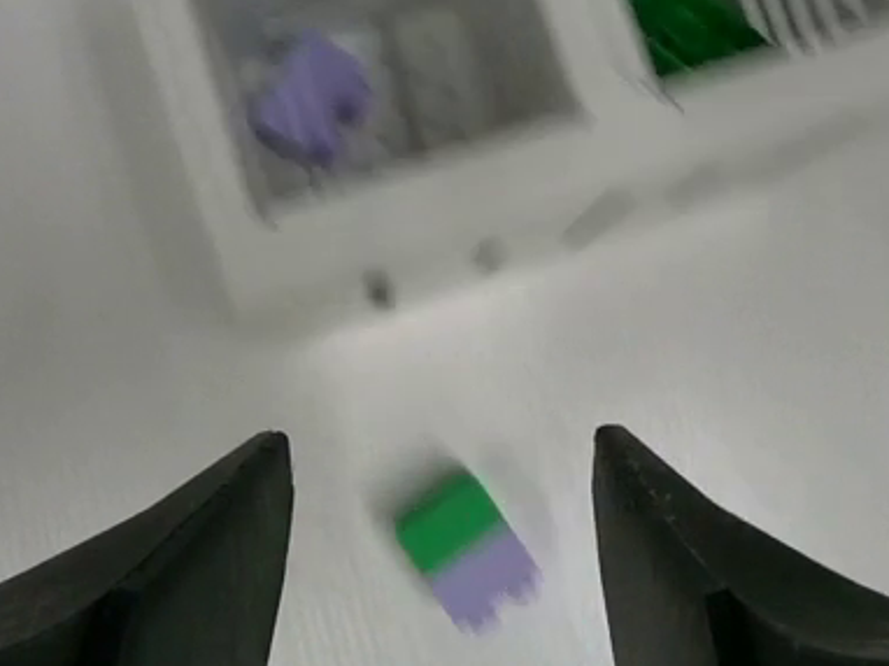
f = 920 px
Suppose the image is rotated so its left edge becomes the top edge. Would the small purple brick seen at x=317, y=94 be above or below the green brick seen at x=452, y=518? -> Above
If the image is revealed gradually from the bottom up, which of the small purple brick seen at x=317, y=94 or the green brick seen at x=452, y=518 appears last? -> The small purple brick
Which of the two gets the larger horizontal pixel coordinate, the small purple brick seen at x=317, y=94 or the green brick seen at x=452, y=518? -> The green brick
